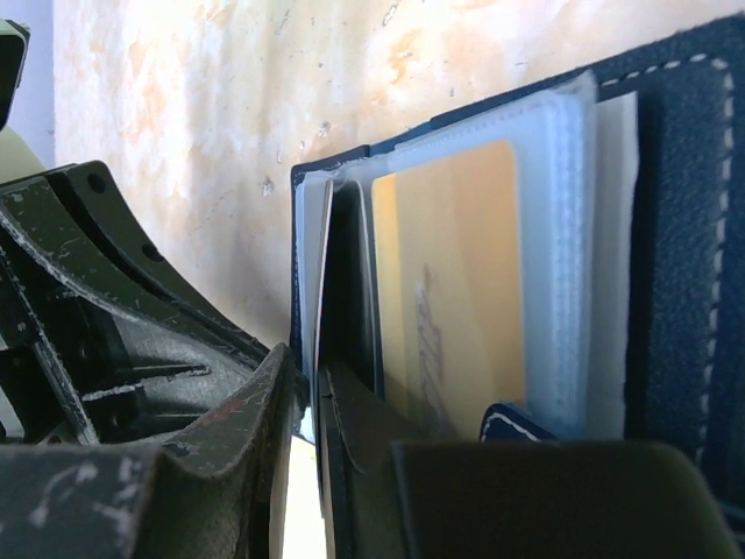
Q: how far are the fingertips from the tan-gold card?
A) 0.032m
B) 0.067m
C) 0.141m
D) 0.299m
-> B
What's the straight-line gap from fingertip to the card holder located at [709, 76]?
A) 0.402m
B) 0.262m
C) 0.171m
D) 0.111m
-> D
